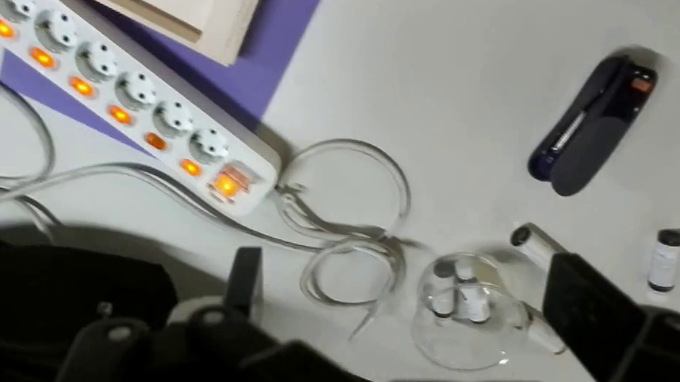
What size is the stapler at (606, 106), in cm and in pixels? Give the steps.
True size ≈ 14.7 cm
Endpoints: (550, 182), (649, 49)
Size in the image = √((649 - 550)² + (182 - 49)²) = 166 px
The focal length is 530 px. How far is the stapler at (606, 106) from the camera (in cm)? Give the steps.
Distance = focal length × true size / size in the image = 530 × 14.7 / 166 = 46.9 cm
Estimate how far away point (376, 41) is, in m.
0.491
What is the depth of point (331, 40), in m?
0.494
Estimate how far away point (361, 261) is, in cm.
60.8
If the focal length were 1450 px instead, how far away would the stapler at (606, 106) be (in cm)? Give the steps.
Distance = focal length × true size / size in the image = 1450 × 14.7 / 166 = 128.4 cm
